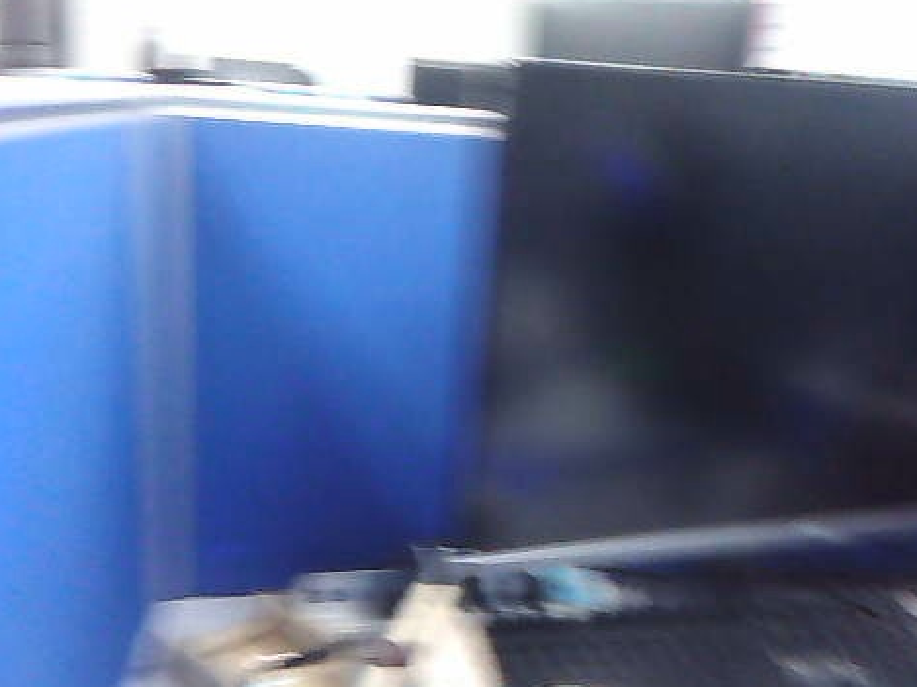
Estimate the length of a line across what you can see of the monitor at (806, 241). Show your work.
True size ≈ 35.6 cm
Endpoints: (790, 527), (816, 78)
Apparent size = √((816 − 790)² + (527 − 78)²) = 450 px
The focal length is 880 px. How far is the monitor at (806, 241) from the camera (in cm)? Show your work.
Distance = focal length × true size / apparent size = 880 × 35.6 / 450 = 69.6 cm
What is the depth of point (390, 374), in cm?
80.1
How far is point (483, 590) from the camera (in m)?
0.812
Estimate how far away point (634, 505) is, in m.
0.687
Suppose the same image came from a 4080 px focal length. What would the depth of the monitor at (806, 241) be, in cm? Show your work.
Distance = focal length × true size / apparent size = 4080 × 35.6 / 450 = 322.8 cm
